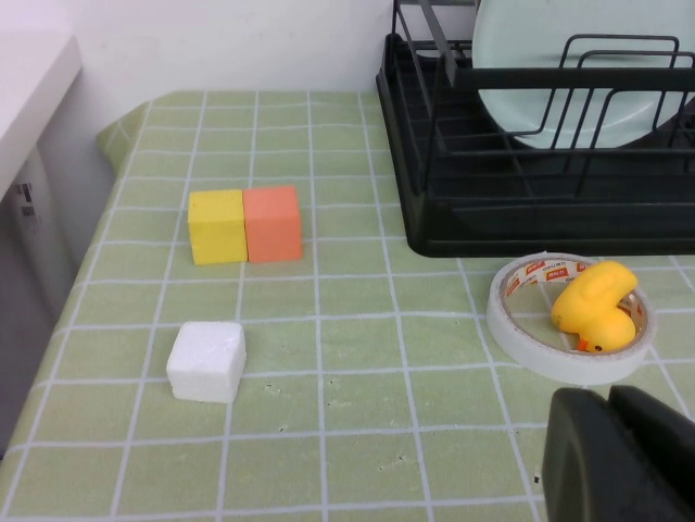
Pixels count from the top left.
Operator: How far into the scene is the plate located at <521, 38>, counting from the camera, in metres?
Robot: 0.516
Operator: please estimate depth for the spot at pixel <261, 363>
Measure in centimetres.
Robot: 38.8
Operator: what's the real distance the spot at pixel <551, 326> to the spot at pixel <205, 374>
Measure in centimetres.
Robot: 21.4
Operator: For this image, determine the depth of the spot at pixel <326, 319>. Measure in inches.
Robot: 16.5
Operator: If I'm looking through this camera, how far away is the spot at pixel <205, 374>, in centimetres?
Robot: 35.0
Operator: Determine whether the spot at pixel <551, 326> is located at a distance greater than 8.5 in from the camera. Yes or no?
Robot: yes
